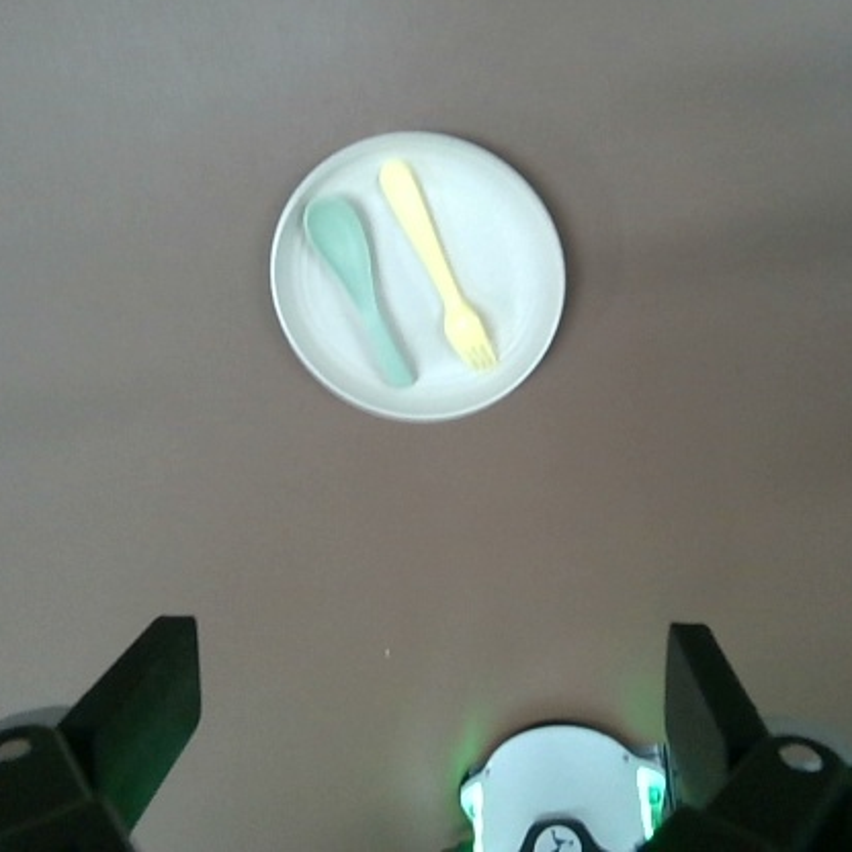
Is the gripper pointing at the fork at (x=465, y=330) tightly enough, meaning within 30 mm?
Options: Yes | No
No
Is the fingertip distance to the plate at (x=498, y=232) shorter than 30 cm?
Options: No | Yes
No
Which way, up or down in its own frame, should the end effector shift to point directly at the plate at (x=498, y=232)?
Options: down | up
up
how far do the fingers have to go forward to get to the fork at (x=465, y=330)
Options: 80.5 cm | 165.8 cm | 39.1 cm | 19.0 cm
39.1 cm
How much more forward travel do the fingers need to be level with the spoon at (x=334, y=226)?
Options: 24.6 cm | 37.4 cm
37.4 cm
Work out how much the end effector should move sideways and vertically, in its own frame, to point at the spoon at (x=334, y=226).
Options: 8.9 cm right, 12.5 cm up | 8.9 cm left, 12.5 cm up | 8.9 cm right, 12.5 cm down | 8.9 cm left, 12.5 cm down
8.9 cm left, 12.5 cm up
